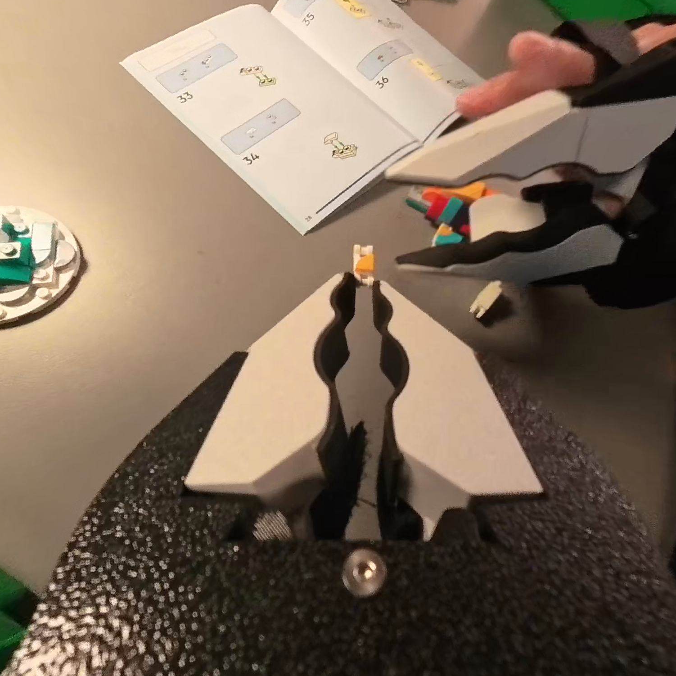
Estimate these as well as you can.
the open instruction booklet at (x=302, y=90) distance to camera: 9.8 in
closer one (the point at (x=529, y=348), the point at (x=54, y=434)): the point at (x=54, y=434)
lens-to-point at (x=66, y=223) distance: 7.7 in
measured depth of the point at (x=441, y=305): 8.6 in
the point at (x=97, y=162) camera distance: 8.3 in
the point at (x=47, y=282) range from camera: 6.9 in
